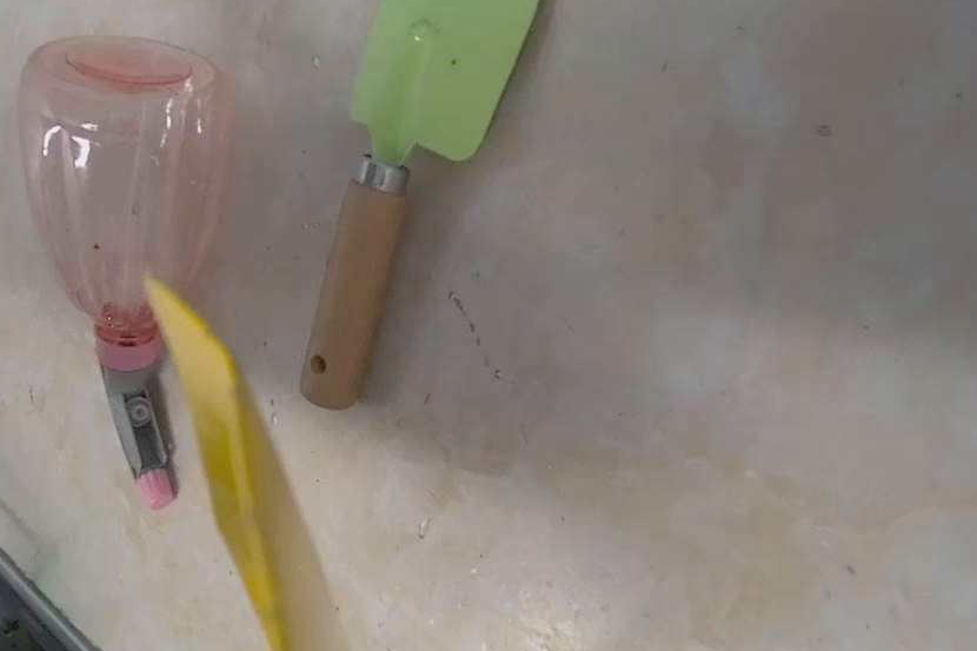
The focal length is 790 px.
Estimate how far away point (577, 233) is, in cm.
23.8
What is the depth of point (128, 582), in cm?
40.9
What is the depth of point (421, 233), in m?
0.279
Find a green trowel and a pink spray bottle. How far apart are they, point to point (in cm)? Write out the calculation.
Green trowel: pixel (449, 34), depth: about 26.3 cm
Pink spray bottle: pixel (124, 157), depth: about 29.8 cm
Offset across the image: about 12.4 cm
Depth offset = 29.8 - 26.3 = 3.5 cm
Total distance = sqrt(offset across the image^2 + depth offset^2) = sqrt(12.4^2 + 3.5^2) = 12.9 cm
